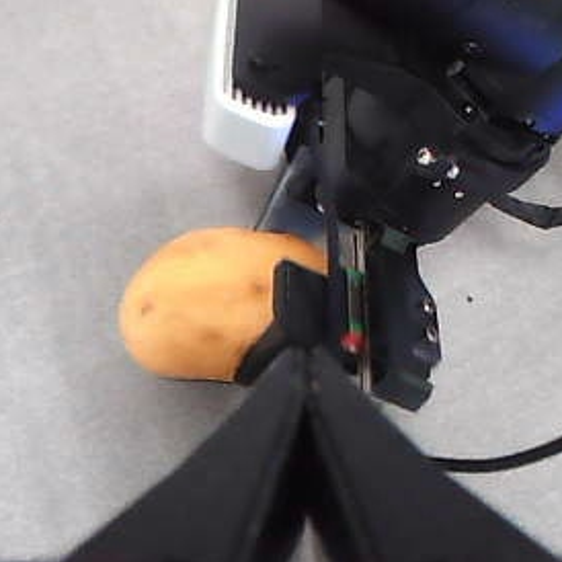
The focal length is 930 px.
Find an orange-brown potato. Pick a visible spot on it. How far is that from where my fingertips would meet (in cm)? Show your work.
Where the fingertips would meet: pixel (312, 417), depth ≈ 12.3 cm
Orange-brown potato: pixel (195, 306), depth ≈ 30.9 cm
Forward = object depth - fingertip depth = 30.9 - 12.3 = 18.6 cm
Right of the fingertips ≈ -3.7 cm
Down from the fingertips ≈ 0.8 cm
Straight-line distance = √(forward² + right² + down²) = √(18.6² + (-3.7)² + 0.8²) = 19.0 cm
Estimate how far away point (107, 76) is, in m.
0.492
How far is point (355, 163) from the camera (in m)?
0.290
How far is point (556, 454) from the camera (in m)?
0.363
